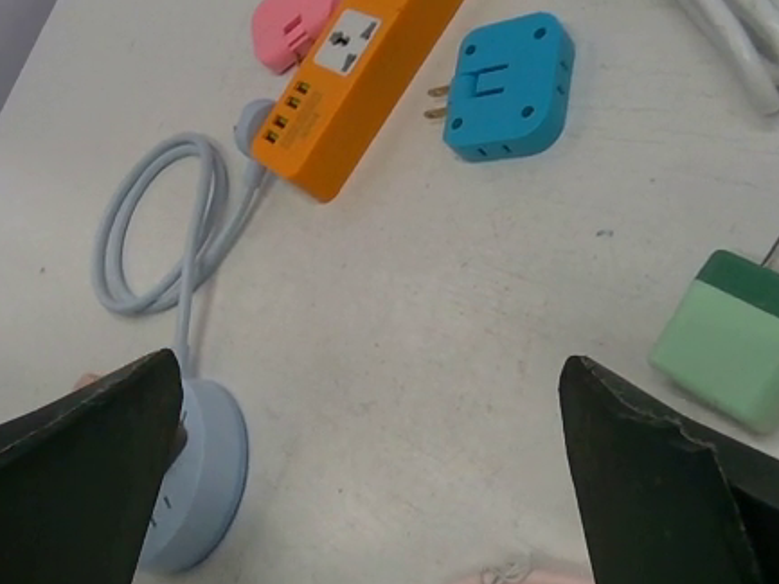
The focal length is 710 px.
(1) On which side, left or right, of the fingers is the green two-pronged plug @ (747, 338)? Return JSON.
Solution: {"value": "right"}
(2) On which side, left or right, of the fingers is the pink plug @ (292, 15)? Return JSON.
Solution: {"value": "left"}
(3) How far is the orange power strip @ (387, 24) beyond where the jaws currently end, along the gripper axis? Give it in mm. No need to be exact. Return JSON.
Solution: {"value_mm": 247}
